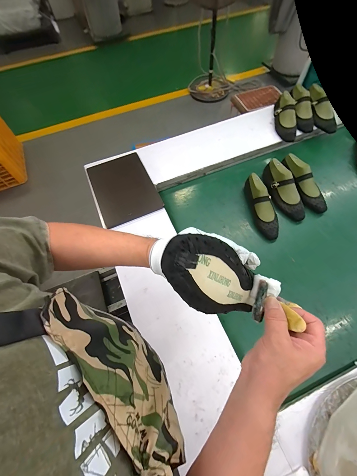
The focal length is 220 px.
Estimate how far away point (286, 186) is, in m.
0.845
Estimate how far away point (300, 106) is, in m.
1.016
